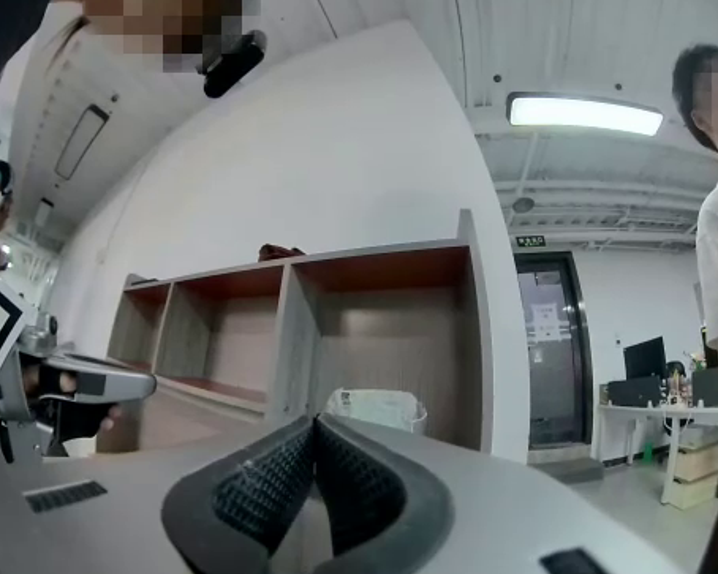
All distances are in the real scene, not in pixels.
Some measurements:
Going straight from point (x=173, y=362) to point (x=427, y=117) covers 35.1 inches.
Along the camera's viewing axis, point (x=484, y=304) is 10.0 inches out.
Of point (x=204, y=359) and point (x=173, y=362), the lower depth value goes to point (x=173, y=362).
From the lens, point (x=427, y=117) is about 23.3 inches away.
The real-world distance between point (x=348, y=422) and point (x=484, y=304) is approximately 8.5 inches.
The picture puts point (x=348, y=422) at a depth of 3.8 inches.
